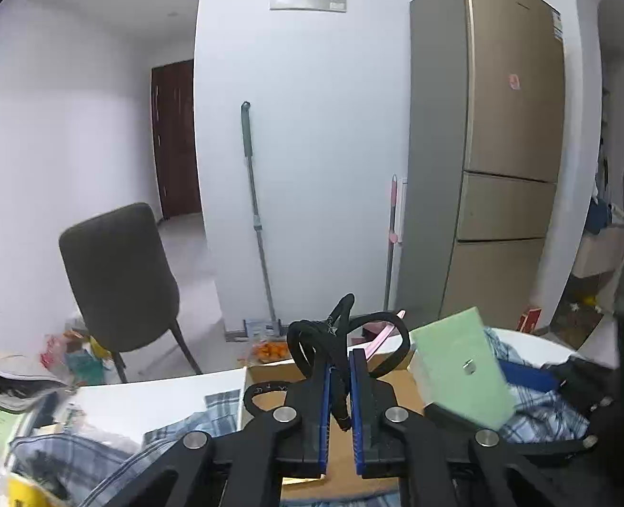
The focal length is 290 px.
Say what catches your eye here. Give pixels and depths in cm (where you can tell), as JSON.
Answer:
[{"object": "open cardboard box", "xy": [400, 388]}, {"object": "fridge", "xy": [506, 150], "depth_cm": 82.3}, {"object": "pouch", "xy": [462, 368], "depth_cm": 16.7}, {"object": "mop", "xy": [255, 217], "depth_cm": 131.7}, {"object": "black looped cord", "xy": [339, 331]}, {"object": "dark chair", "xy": [120, 283], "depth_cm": 84.5}]

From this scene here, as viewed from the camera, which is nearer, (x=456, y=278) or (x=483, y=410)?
(x=483, y=410)

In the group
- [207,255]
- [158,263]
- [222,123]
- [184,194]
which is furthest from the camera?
[184,194]

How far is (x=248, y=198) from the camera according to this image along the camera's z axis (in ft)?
4.254

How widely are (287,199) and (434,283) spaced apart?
75.2 centimetres

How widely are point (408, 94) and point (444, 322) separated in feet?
4.380

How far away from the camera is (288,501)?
0.210 meters

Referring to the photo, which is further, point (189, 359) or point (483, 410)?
point (189, 359)

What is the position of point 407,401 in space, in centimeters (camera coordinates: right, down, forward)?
(13.0, 20.2, 34.9)

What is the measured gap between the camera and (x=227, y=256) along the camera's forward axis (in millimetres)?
1400

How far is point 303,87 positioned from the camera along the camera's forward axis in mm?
1131

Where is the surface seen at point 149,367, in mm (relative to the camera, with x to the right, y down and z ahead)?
(-944, 618, 1390)

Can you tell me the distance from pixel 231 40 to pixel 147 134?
295.2cm

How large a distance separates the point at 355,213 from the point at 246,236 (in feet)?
1.734

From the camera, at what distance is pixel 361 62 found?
110.6 cm

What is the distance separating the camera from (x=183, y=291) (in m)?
2.156

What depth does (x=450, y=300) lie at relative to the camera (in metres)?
1.081

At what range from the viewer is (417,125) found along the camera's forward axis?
1159mm
